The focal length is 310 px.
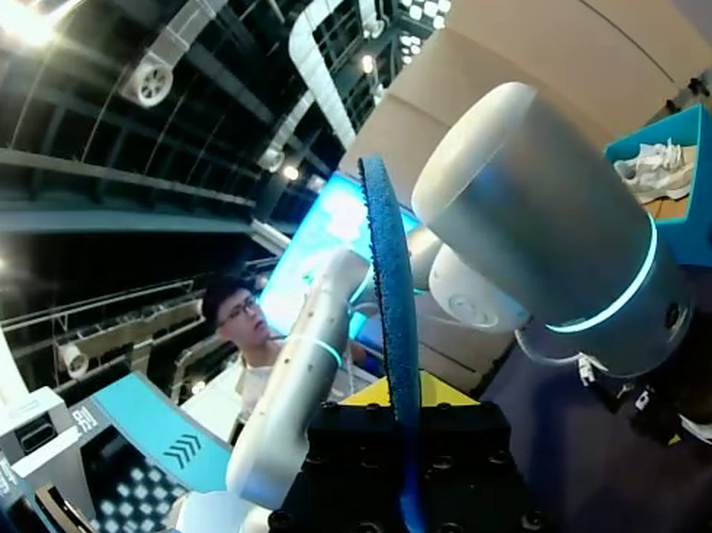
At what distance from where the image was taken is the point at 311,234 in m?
1.871

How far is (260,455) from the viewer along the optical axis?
1.084 ft

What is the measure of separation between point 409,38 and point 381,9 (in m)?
0.916

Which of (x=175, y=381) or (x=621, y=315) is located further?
(x=175, y=381)

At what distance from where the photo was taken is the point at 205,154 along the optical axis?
16.580 feet

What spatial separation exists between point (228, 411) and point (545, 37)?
4.436 metres

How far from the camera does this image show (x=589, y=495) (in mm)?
295

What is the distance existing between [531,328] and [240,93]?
18.062 feet

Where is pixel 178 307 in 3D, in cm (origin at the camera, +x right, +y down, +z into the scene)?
(-402.7, 89.7, 598.9)

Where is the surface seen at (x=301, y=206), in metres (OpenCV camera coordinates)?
(-1.369, -1.448, 7.398)

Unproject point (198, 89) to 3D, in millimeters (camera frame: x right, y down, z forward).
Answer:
(-2716, -2794, 3908)

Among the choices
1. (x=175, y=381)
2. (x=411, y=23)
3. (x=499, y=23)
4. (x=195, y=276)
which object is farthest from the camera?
(x=195, y=276)

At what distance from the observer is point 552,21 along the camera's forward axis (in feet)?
4.033

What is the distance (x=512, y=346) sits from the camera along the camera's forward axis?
6.923 ft

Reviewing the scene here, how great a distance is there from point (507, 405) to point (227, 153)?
6335 mm

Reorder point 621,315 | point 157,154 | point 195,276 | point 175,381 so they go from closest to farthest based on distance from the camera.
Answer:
point 621,315, point 157,154, point 175,381, point 195,276

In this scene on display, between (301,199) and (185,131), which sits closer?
(185,131)

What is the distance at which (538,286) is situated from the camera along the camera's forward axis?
4.86 inches

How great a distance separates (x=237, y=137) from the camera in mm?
5549

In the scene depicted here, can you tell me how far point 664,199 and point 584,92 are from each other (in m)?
1.853

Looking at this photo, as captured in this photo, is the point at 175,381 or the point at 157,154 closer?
the point at 157,154

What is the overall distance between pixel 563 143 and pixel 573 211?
1.19 inches

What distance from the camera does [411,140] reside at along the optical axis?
1939 millimetres
